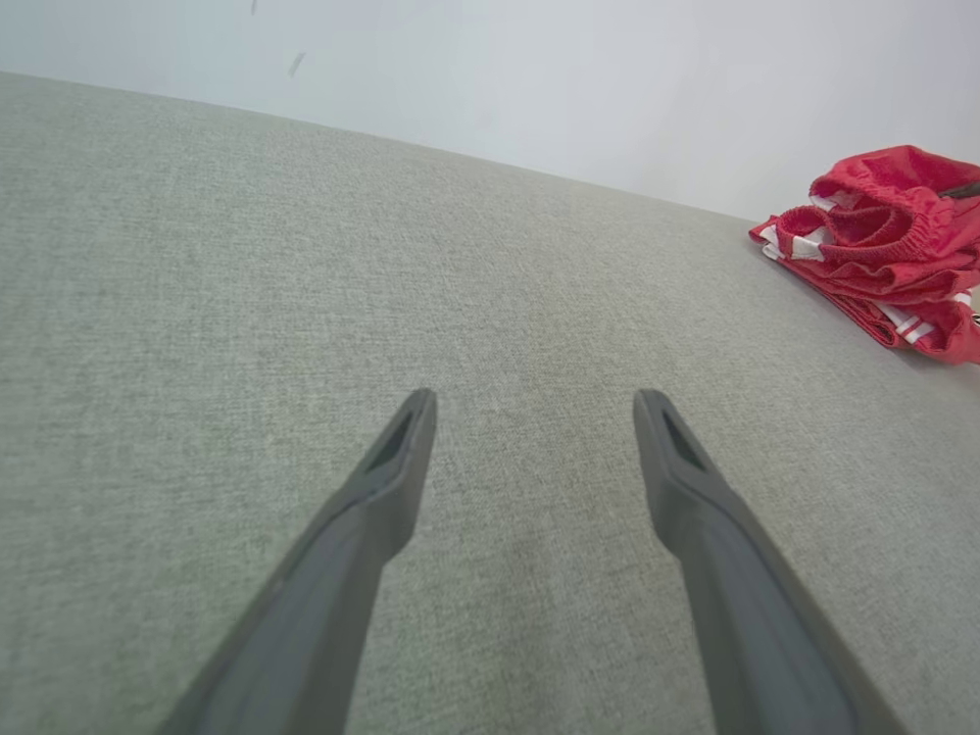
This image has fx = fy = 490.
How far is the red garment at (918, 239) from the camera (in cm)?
33.2
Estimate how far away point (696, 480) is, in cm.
7.8
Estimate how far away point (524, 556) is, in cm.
13.0
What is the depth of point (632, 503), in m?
0.155
